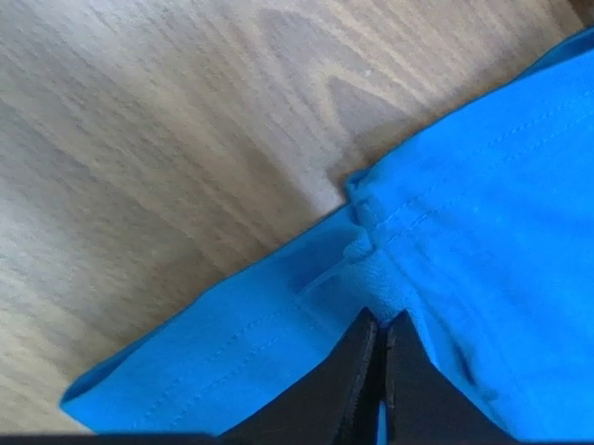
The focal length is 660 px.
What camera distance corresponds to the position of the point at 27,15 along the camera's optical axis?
163mm

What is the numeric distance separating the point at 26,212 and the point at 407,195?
9.5cm

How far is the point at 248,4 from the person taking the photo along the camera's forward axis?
16.9 cm

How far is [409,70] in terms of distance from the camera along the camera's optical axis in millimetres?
179

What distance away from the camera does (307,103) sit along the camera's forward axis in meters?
0.177

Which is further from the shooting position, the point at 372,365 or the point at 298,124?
the point at 298,124

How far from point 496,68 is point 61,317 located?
13.5 centimetres

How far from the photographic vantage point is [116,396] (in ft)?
0.598

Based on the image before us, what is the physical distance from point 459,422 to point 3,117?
0.434 ft

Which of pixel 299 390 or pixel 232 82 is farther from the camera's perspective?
pixel 232 82

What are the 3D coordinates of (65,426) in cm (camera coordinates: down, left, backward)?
(5.5, 6.1, -18.7)

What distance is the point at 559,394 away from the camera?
0.203 metres

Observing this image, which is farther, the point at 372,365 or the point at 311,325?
the point at 311,325

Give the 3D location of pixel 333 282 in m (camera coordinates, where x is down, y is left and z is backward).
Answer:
(0.017, -0.011, -0.181)

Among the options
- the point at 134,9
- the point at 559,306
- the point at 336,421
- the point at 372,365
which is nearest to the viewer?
the point at 336,421

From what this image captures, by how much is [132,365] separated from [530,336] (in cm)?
11.6

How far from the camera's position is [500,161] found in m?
0.180

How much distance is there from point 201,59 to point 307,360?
0.084 m

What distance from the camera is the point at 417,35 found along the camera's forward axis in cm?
17.8

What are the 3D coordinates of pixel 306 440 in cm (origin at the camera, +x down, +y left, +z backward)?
(2.6, -0.1, -7.7)

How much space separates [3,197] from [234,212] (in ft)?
0.177

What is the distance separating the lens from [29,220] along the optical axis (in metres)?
0.173

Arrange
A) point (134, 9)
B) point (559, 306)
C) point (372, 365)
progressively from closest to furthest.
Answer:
1. point (372, 365)
2. point (134, 9)
3. point (559, 306)
